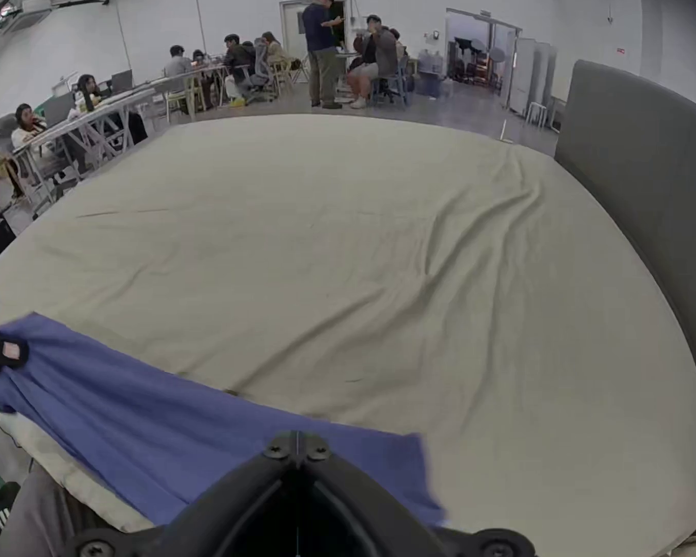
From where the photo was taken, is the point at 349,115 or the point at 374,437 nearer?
the point at 374,437

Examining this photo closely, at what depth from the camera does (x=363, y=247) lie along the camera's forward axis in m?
0.483

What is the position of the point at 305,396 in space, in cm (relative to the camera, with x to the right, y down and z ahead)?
(-4.2, 12.5, 29.1)

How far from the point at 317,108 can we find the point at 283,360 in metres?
4.020

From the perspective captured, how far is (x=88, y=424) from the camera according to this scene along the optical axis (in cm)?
21.4

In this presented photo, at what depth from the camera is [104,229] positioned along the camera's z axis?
523 mm

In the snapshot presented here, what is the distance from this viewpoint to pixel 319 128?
102.8 centimetres

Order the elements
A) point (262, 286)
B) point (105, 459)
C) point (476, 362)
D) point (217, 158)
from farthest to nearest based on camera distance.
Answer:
point (217, 158), point (262, 286), point (476, 362), point (105, 459)

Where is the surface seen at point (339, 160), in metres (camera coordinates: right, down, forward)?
(-0.014, -0.327, 0.771)

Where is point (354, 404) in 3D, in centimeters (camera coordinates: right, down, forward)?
(1.0, 13.1, 28.8)

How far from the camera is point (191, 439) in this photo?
9.23 inches

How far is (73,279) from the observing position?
1.293ft

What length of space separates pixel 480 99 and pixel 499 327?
733.2cm

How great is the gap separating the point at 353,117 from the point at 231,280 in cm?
106.8

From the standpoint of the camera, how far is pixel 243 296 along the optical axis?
1.278 ft

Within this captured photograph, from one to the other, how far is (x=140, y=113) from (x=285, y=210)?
3098 millimetres

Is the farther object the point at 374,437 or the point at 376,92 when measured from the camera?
the point at 376,92

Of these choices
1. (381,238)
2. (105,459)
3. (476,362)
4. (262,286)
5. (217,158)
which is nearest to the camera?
(105,459)

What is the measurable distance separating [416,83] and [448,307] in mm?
6098

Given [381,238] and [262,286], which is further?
[381,238]

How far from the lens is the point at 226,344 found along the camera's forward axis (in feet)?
1.078

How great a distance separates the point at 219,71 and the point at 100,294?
499.6 centimetres

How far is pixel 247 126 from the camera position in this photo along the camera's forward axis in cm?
108.4
